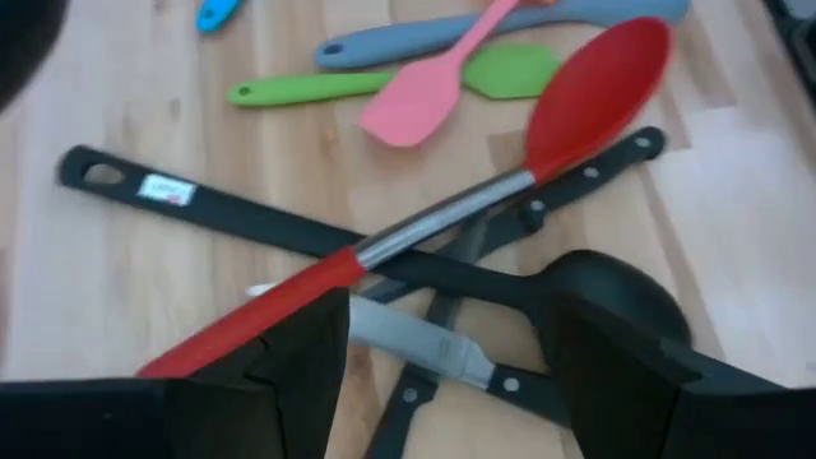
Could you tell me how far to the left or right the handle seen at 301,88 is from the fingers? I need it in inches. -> Left: 3 inches
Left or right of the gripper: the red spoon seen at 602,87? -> Right
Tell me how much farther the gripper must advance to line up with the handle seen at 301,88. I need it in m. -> 0.17 metres
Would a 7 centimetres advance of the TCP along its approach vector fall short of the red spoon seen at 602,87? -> Yes
